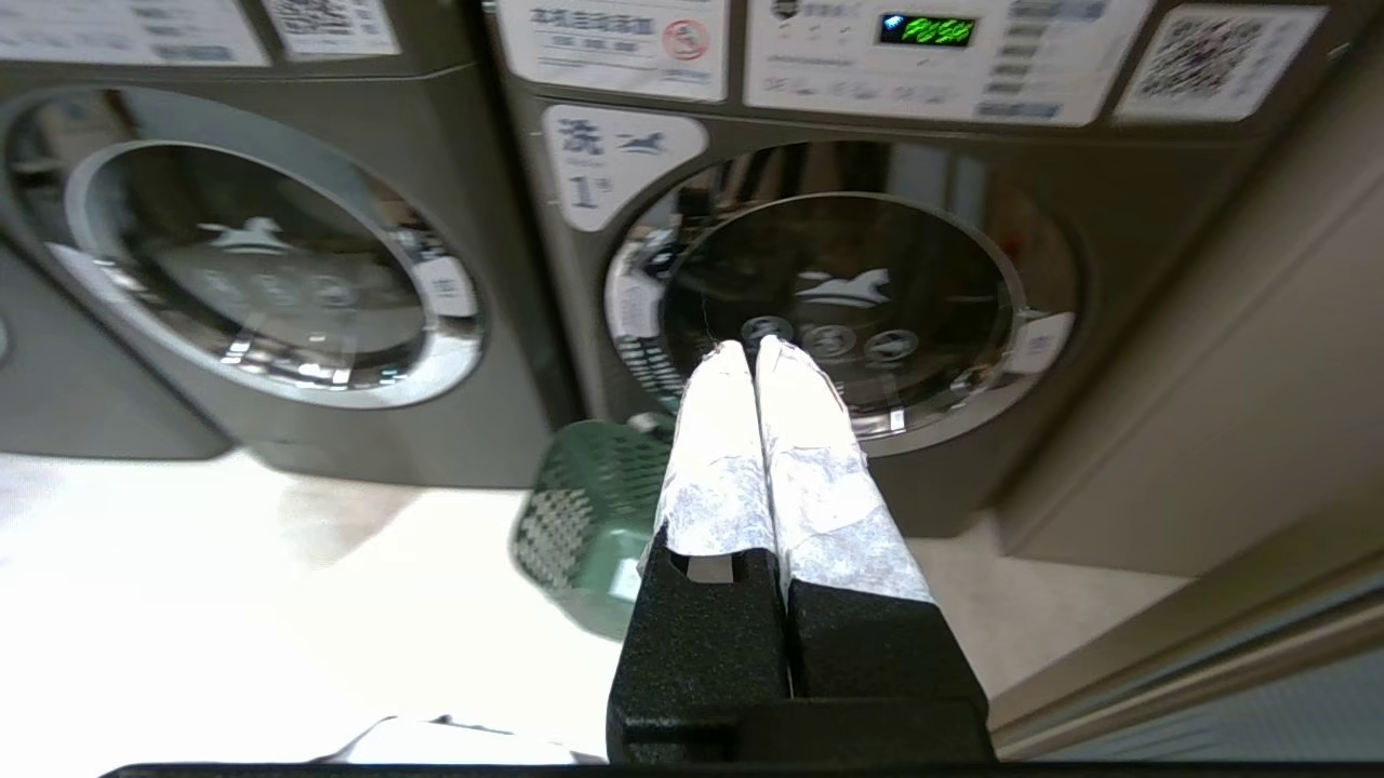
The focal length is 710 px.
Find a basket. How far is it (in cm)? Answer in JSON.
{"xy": [590, 509], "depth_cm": 120.3}
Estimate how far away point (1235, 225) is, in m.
0.69
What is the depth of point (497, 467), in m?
1.27
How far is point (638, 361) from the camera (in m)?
0.92
